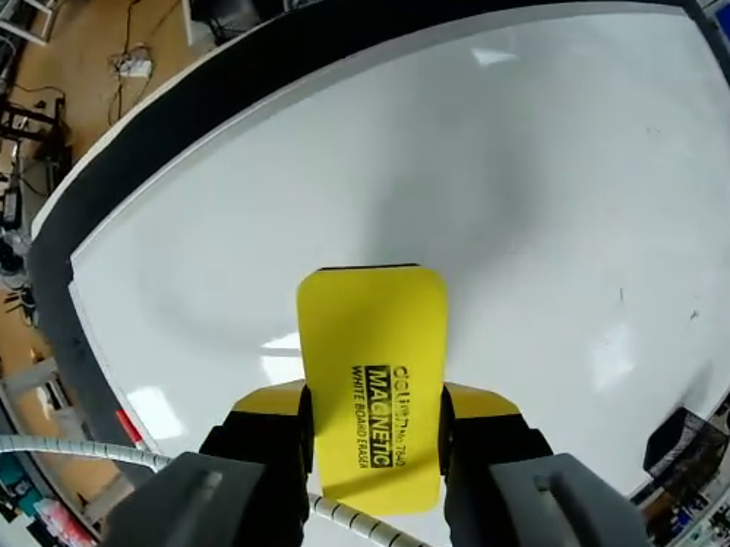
What's nearer the camera in this picture, the spot at pixel (249,43) or the spot at pixel (185,56)?
the spot at pixel (249,43)

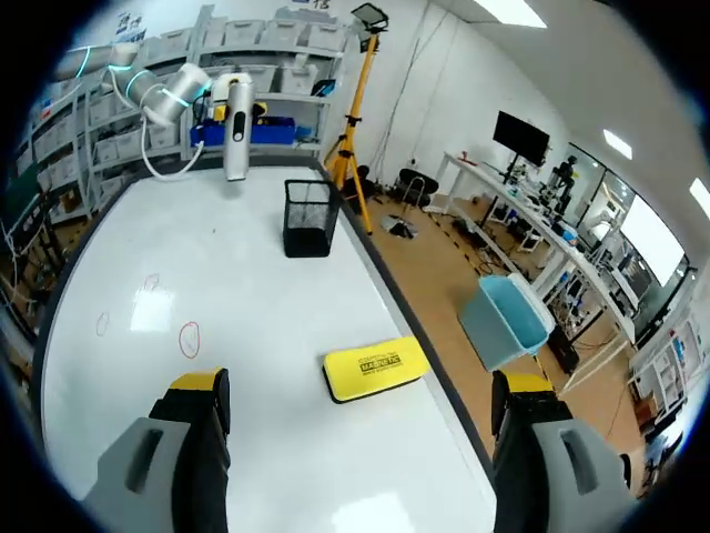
What's nearer the camera in this picture, the spot at pixel (379,131) or the spot at pixel (226,120)?
the spot at pixel (226,120)

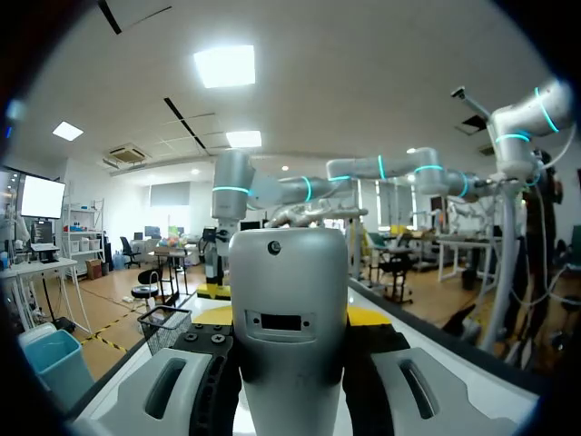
What's nearer the camera in this picture, the spot at pixel (217,287) or the spot at pixel (408,252)?
the spot at pixel (217,287)

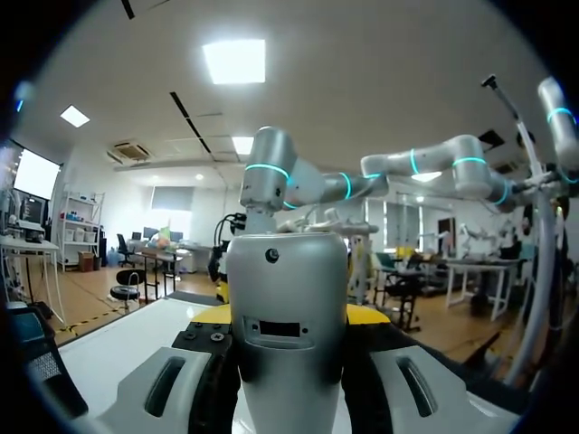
What's nearer the camera in this picture, the spot at pixel (355,144) or the spot at pixel (207,185)?
the spot at pixel (355,144)

